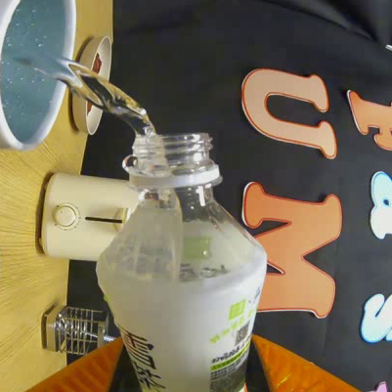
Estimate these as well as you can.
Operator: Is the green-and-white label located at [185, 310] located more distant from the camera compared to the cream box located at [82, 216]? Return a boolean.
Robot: false
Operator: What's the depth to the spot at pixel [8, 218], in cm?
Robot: 27.4 cm
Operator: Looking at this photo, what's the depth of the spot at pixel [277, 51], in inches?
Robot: 34.8 in
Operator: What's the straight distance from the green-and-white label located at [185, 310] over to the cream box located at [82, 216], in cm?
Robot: 30.3 cm
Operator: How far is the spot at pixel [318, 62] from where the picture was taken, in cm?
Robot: 92.6 cm
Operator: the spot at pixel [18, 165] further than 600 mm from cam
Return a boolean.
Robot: false
